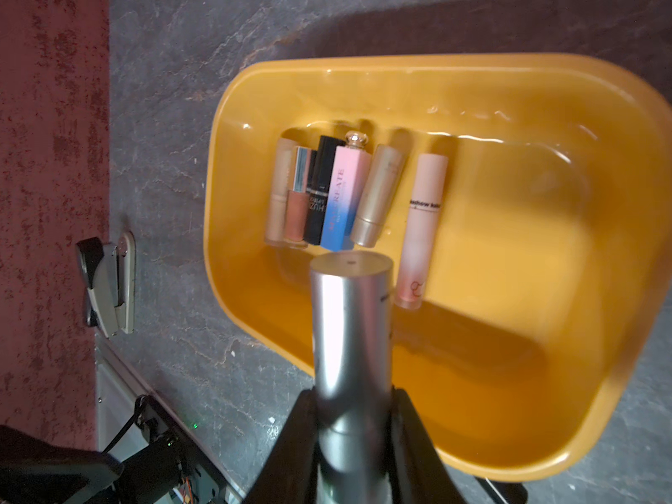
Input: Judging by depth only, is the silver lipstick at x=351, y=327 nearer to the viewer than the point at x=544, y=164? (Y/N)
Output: Y.
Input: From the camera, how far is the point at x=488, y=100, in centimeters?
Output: 12.4 cm.
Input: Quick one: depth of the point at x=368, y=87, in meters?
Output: 0.149 m.
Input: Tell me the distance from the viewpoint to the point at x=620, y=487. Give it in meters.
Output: 0.147 m.
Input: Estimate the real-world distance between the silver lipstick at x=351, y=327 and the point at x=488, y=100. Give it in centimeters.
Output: 11.8 cm.
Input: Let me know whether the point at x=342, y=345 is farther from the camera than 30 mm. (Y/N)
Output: Y.
